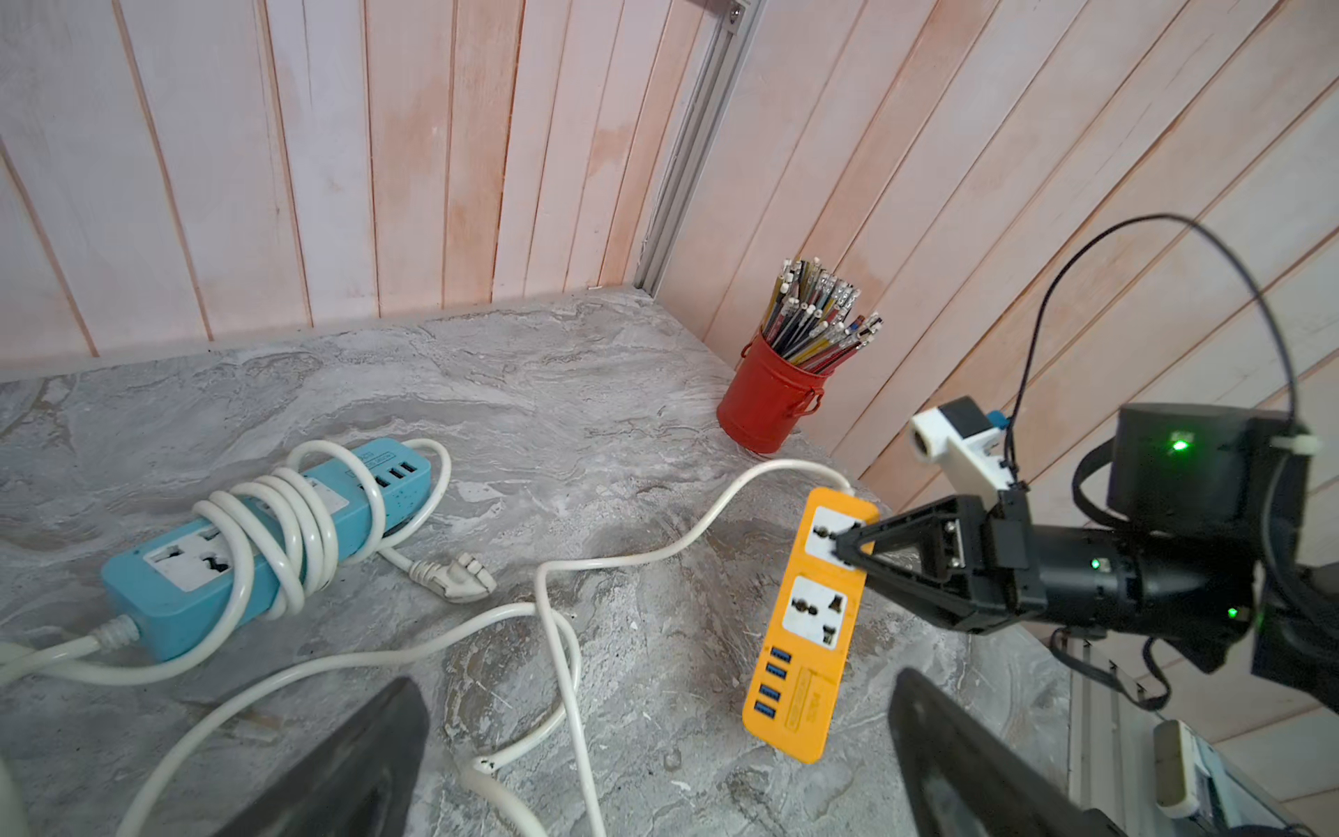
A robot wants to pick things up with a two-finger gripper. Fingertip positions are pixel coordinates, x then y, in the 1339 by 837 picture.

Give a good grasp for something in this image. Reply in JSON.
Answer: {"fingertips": [[219, 688], [250, 734]]}

